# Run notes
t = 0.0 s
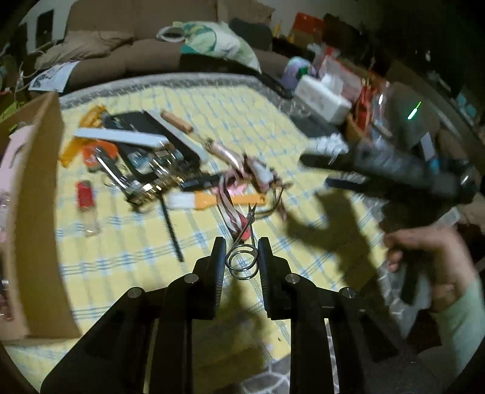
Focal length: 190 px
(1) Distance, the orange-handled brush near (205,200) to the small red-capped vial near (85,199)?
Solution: 15.5 cm
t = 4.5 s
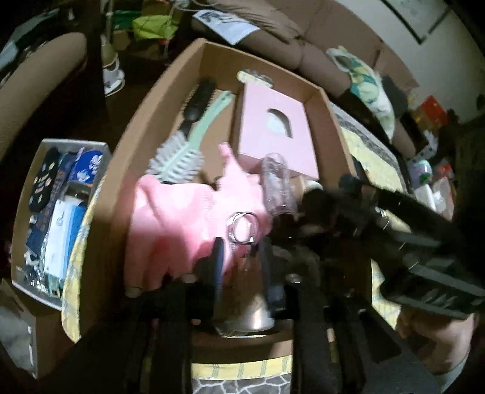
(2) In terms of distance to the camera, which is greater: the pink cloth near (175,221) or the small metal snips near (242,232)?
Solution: The small metal snips
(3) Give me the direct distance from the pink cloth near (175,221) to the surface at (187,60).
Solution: 18.3 cm
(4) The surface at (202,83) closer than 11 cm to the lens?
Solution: Nope
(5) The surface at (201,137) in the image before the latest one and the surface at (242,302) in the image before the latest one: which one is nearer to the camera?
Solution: The surface at (242,302) in the image before the latest one
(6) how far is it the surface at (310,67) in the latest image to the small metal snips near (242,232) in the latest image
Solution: 101.1 cm
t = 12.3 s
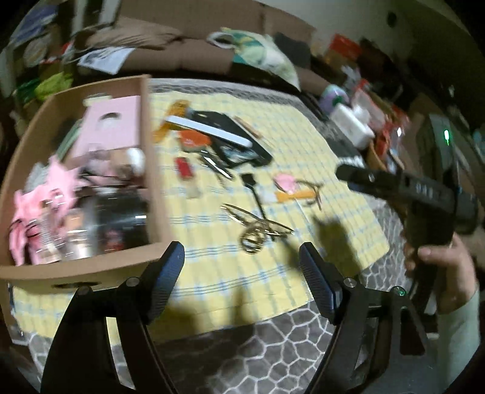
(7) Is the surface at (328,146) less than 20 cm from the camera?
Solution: Nope
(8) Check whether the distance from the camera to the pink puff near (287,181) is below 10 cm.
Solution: Nope
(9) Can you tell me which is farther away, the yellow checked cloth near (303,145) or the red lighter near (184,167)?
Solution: The yellow checked cloth
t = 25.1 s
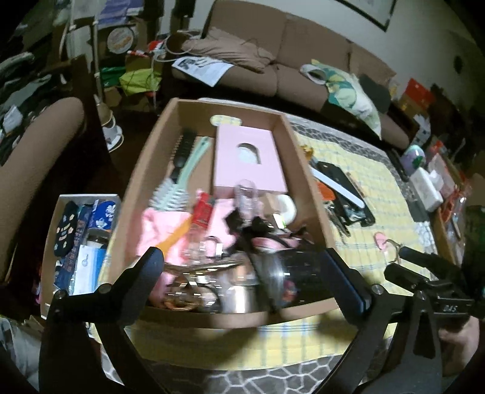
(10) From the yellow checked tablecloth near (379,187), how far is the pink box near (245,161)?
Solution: 42.9 cm
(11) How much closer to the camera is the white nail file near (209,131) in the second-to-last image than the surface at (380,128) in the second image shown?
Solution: 56.2 cm
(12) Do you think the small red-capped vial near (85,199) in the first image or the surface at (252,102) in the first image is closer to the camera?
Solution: The small red-capped vial near (85,199) in the first image
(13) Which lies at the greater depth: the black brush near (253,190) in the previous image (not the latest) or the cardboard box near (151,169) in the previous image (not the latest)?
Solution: The black brush
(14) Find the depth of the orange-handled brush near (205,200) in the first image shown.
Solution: 22.6 cm
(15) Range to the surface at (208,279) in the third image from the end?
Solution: 8.2 cm
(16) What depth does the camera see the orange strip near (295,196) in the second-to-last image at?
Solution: 33.9 cm
